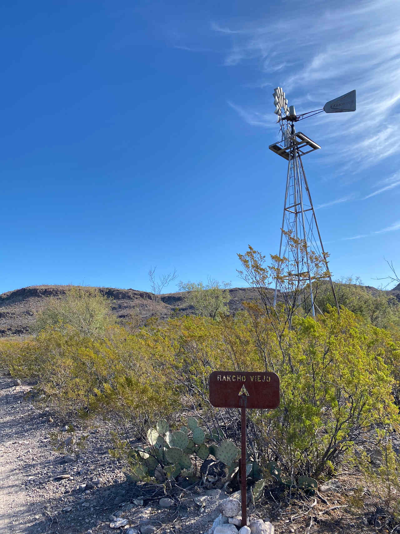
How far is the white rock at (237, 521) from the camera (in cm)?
281.2
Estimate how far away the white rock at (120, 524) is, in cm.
321.7
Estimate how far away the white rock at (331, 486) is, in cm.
346.3
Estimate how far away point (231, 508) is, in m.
2.90
